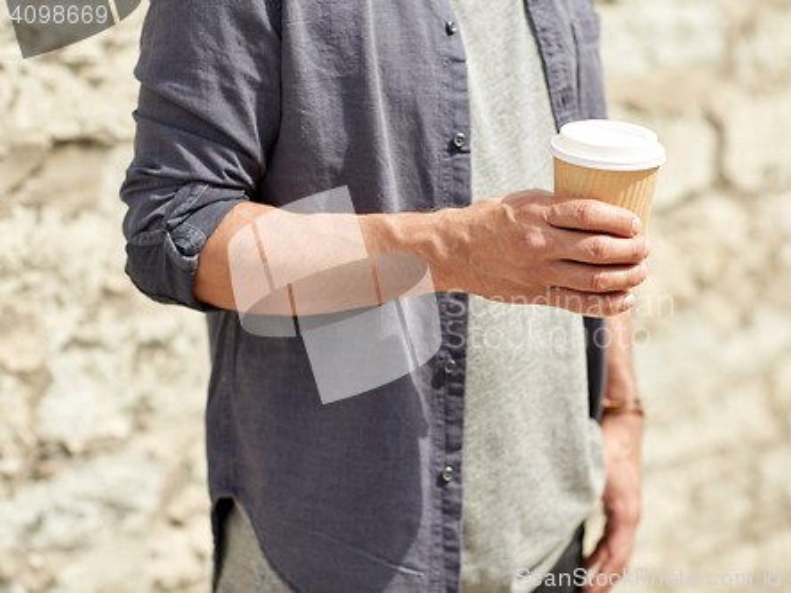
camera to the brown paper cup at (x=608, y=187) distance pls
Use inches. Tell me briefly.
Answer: 32.9 in or so.
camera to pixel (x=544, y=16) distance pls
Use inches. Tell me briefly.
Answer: 42.2 in or so.
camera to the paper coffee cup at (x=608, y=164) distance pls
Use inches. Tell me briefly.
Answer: 32.5 in or so.
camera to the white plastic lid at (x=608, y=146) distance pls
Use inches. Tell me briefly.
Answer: 32.7 in or so.
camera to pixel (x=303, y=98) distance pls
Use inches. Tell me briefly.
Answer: 36.5 in or so.
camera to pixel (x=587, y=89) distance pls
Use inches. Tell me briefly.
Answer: 46.0 in or so.
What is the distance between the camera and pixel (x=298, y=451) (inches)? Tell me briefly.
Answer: It's roughly 39.8 in from the lens.
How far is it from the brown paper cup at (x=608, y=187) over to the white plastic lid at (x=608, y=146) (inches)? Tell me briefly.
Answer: Close to 1.3 in.
